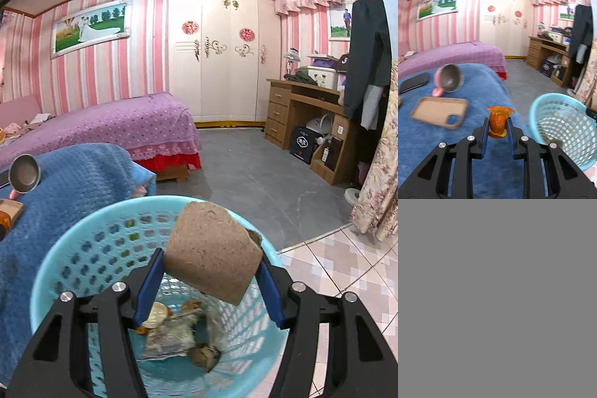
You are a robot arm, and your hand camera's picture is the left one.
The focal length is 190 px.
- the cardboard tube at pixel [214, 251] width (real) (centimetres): 5
